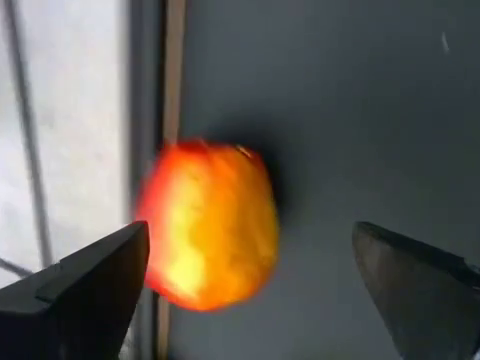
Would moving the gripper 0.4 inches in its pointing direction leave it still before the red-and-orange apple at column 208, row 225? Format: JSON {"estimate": true}
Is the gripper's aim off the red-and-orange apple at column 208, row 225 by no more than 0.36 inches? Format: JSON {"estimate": false}
